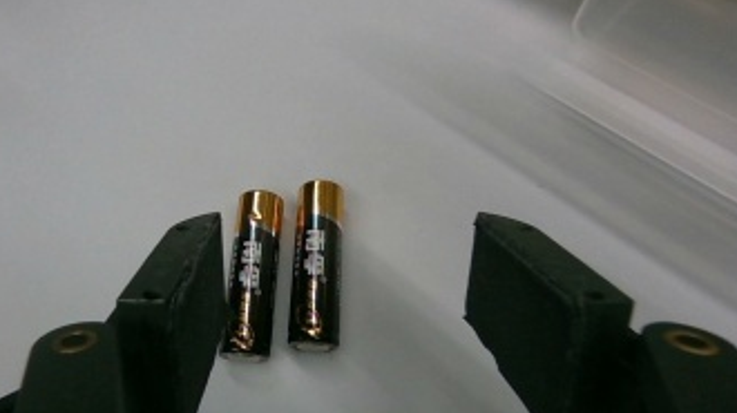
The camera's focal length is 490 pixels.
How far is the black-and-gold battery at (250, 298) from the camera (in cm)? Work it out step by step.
Actual span: about 5.0 cm
Endpoints: (244, 358), (262, 191)
Apparent span = sqrt((262 - 244)^2 + (358 - 191)^2) = 168 px
Depth = focal length * actual span / apparent span = 490 * 5.0 / 168 = 14.6 cm
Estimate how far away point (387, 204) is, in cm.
15.7
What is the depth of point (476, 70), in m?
0.179
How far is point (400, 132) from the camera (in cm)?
16.9
